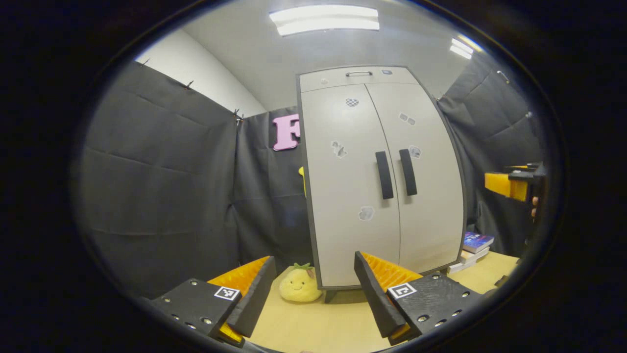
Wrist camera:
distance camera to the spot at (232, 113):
48.9 inches
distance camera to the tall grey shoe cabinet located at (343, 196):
18.8 inches
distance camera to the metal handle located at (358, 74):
20.7 inches
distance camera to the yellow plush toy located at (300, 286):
20.4 inches
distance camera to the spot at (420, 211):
15.9 inches
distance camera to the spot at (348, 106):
20.2 inches
